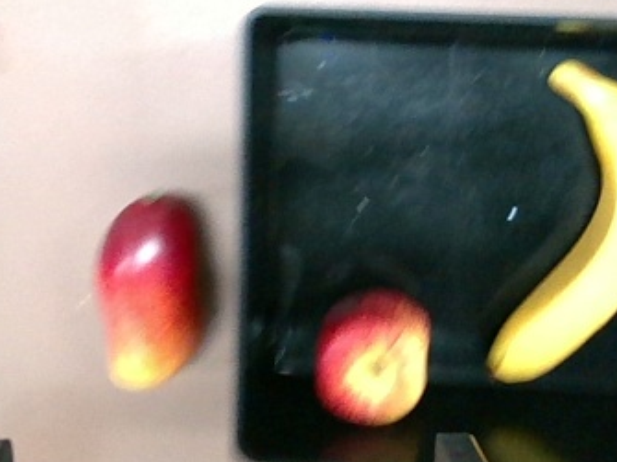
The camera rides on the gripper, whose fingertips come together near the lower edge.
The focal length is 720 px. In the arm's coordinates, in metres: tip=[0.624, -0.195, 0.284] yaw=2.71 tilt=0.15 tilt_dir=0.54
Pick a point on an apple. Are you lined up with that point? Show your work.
Apple: pixel (372, 335)
Where the gripper would land: (296, 184)
Error right in the image ~ 0.045 m
Error up in the image ~ -0.078 m
Image right, in the arm's axes = (cos(yaw), sin(yaw)) = (cos(2.71), sin(2.71)) = (-0.908, 0.418)
Image up, in the arm's axes = (-sin(yaw), cos(yaw)) = (-0.418, -0.908)
Move = error right * image right + error up * image up = 0.045 * (-0.908, 0.418) + (-0.078) * (-0.418, -0.908) = (-0.008, 0.090) m
Goal = tip + move = (0.624, -0.195) + (-0.008, 0.090) = (0.616, -0.105) m
Length of the move = sqrt((-0.008)**2 + 0.090**2) = 0.090 m
Lined up (within 0.02 m)? 0.090 >= 0.02, so no
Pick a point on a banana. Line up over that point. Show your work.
Banana: pixel (603, 267)
Where the gripper would land: (296, 184)
Error right in the image ~ 0.181 m
Error up in the image ~ -0.046 m
Image right, in the arm's axes = (cos(yaw), sin(yaw)) = (cos(2.71), sin(2.71)) = (-0.908, 0.418)
Image up, in the arm's axes = (-sin(yaw), cos(yaw)) = (-0.418, -0.908)
Move = error right * image right + error up * image up = 0.181 * (-0.908, 0.418) + (-0.046) * (-0.418, -0.908) = (-0.145, 0.117) m
Goal = tip + move = (0.624, -0.195) + (-0.145, 0.117) = (0.479, -0.078) m
Length of the move = sqrt((-0.145)**2 + 0.117**2) = 0.186 m
Lined up to begin with (within 0.02 m)? 0.186 >= 0.02, so no
